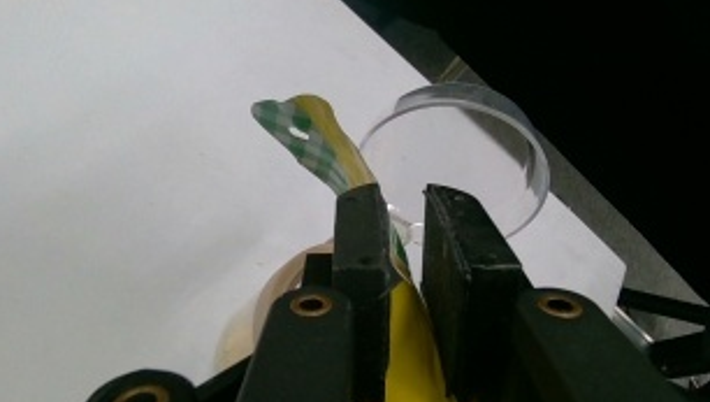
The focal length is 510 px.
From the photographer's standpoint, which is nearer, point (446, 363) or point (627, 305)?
point (446, 363)

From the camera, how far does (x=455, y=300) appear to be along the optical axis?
83 millimetres

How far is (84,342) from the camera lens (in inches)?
9.92

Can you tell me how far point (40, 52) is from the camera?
12.18 inches

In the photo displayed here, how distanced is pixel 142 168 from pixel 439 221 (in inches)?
10.06

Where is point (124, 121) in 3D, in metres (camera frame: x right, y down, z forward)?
(-0.143, -0.049, 0.314)

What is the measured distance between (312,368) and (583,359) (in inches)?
1.33

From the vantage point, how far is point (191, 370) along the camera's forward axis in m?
0.27

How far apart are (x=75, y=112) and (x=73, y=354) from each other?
0.14m

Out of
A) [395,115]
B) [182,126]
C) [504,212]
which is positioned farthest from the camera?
[182,126]

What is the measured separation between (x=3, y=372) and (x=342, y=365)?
0.24 m

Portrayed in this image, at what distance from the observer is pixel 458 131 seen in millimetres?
199

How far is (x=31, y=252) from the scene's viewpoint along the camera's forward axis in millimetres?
259

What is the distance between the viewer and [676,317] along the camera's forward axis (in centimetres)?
129.9

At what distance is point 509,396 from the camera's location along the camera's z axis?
8.1 cm

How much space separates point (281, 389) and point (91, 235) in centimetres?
25.8

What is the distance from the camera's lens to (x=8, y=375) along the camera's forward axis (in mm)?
232

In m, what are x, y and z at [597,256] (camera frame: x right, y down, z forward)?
(0.222, 0.051, 0.459)

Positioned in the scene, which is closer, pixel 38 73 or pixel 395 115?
pixel 395 115

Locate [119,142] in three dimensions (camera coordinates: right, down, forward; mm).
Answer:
(-143, -35, 307)

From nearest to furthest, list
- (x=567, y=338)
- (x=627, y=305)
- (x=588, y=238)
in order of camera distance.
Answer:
(x=567, y=338), (x=588, y=238), (x=627, y=305)

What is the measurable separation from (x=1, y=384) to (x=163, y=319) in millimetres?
77

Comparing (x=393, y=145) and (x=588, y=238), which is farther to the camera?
(x=588, y=238)
